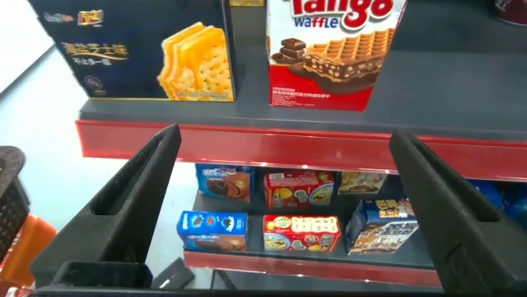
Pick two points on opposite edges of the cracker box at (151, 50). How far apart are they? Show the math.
Physical size ≈ 15.9 cm
Opposite edges: (60, 50), (229, 50)
Apparent size = 229 − 60 = 169 px
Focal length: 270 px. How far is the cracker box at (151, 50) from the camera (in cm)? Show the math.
Depth = focal length × physical size ÷ apparent size = 270 × 15.9 ÷ 169 = 25.4 cm
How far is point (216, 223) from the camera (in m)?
0.533
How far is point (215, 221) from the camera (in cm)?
53.6
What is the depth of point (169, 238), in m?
1.115
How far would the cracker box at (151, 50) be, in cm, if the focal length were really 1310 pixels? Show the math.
Depth = focal length × physical size ÷ apparent size = 1310 × 15.9 ÷ 169 = 123.2 cm
